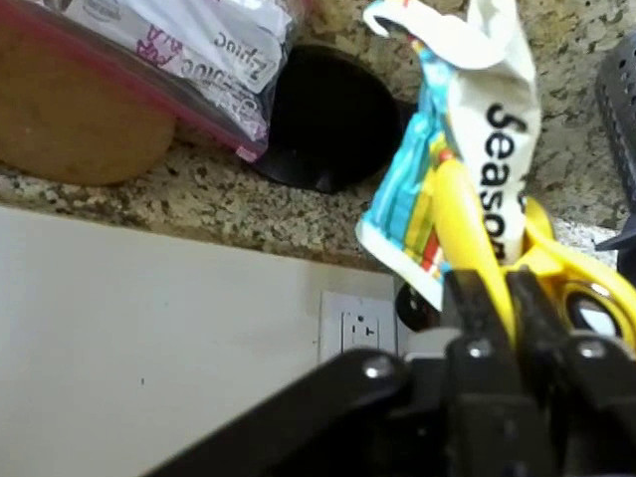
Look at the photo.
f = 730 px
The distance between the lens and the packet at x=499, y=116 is 16 cm.
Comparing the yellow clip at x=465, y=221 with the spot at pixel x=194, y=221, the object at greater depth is the spot at pixel x=194, y=221.
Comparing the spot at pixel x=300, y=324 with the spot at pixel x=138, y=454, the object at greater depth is the spot at pixel x=300, y=324.
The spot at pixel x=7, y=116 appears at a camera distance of 59 cm.
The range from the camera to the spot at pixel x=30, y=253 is 64 cm.
